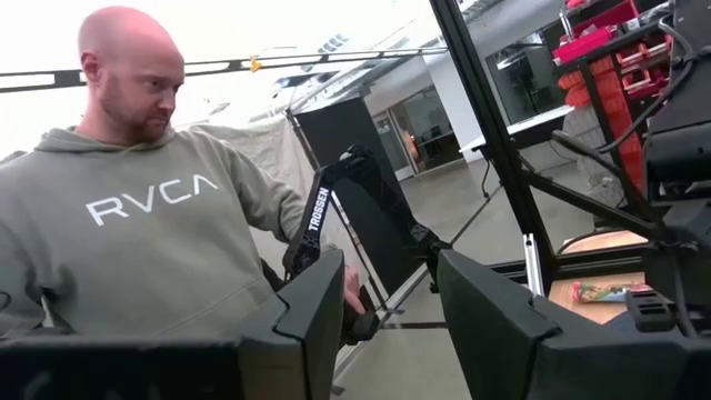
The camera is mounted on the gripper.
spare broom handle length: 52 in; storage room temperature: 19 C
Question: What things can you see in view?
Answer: I can see a man in a hoodie, a black robot arm, black metal framing, red bins, cables, a colourful wrapped item on a wooden surface and my gripper fingers.

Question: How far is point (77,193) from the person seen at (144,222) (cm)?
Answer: 10

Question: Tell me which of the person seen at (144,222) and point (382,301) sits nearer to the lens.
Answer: person seen at (144,222)

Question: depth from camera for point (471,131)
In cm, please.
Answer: 527

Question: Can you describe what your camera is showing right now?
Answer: A bald, bearded man in a greyish hoodie stands beside a black robot arm in a workshop-like room, with my dark gripper fingers in the foreground.

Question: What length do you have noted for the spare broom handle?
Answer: The spare broom handle is noted as 52 in long.

